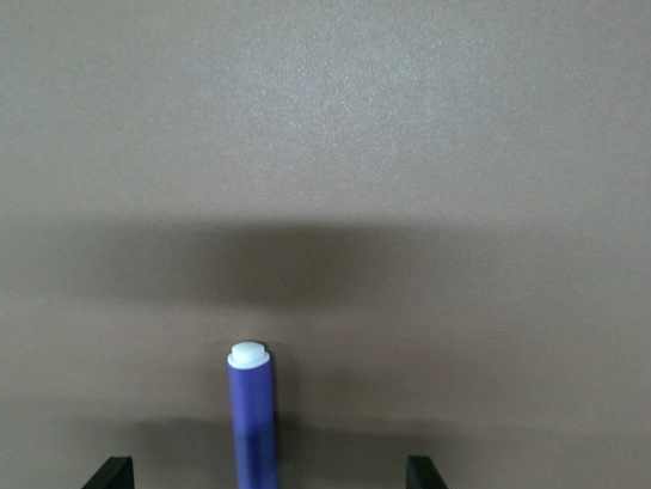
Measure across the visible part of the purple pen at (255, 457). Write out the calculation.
Actual size ≈ 1.4 cm
Edges: (237, 459), (275, 456)
Size in the image = √((275 - 237)² + (459 - 456)²) = 38 px
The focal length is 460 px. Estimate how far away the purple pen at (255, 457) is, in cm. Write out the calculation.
Distance = focal length · actual size / size in the image = 460 · 1.4 / 38 = 16.9 cm
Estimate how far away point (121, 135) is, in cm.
15.5
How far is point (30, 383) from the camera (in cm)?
18.0
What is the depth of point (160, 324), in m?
0.171
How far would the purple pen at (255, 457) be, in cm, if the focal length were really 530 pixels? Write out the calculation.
Distance = focal length · actual size / size in the image = 530 · 1.4 / 38 = 19.5 cm
